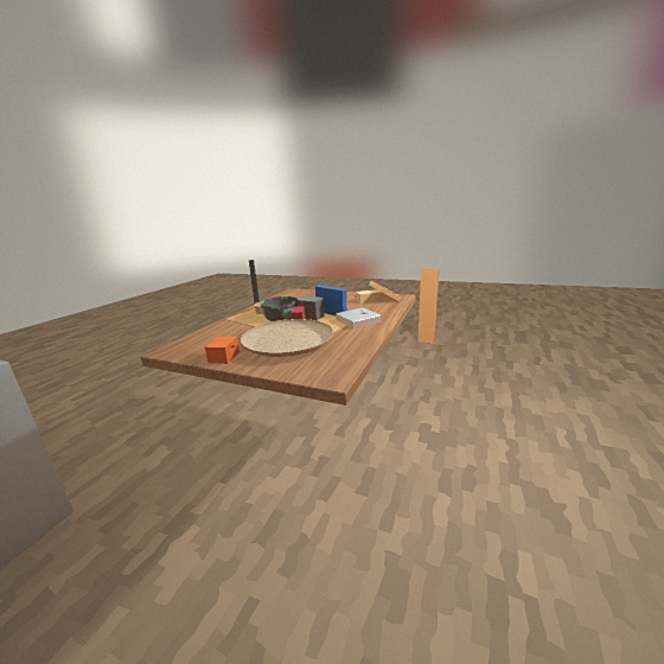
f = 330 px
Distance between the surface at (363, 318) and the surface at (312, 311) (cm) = 17.2
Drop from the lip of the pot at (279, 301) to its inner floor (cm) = 5.0
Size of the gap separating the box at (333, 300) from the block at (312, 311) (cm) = 2.0
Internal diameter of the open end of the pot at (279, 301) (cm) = 12.3
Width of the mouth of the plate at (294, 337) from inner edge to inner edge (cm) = 24.6
